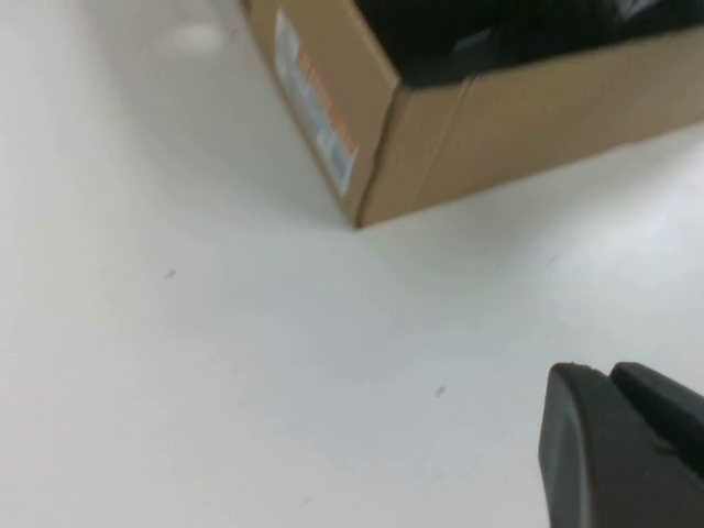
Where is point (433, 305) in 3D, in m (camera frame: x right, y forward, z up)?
(0.050, 0.391, -0.015)

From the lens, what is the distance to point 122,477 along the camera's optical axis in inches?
12.73

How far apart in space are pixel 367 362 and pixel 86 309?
15.4cm

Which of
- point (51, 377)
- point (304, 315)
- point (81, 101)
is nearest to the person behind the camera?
point (51, 377)

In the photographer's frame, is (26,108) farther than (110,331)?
Yes

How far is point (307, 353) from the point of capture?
14.38 inches

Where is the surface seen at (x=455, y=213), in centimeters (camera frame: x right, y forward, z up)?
(6.8, 42.4, 4.1)

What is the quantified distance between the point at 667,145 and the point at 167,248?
0.354 m

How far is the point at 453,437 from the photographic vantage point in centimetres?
35.6

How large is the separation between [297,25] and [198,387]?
0.675 ft

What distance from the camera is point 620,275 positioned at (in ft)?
1.383

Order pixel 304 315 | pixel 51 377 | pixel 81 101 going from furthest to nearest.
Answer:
pixel 81 101, pixel 304 315, pixel 51 377

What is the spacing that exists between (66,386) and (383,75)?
21.8 cm

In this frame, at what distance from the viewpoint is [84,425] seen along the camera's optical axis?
33.2 cm

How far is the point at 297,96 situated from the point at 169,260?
0.128m

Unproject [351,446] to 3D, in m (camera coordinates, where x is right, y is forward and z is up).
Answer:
(0.002, 0.346, -0.086)

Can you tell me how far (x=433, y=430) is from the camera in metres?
0.356

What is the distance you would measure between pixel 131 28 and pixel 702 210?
1.332 feet

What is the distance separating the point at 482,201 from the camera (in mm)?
432

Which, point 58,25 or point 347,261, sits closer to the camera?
point 347,261

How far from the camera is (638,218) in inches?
17.56

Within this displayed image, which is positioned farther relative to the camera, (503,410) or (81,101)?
(81,101)

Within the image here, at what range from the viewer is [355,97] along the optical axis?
1.089ft
